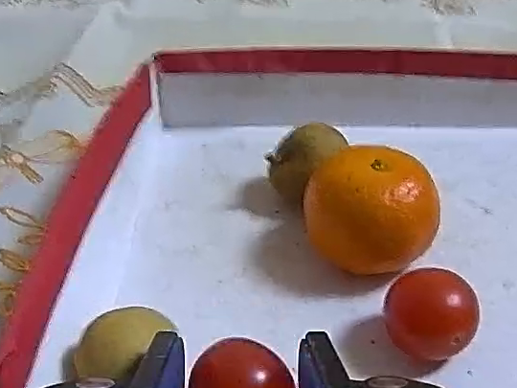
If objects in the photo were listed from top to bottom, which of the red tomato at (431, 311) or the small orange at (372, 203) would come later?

the red tomato

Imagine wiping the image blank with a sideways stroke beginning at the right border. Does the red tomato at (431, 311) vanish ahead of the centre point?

yes

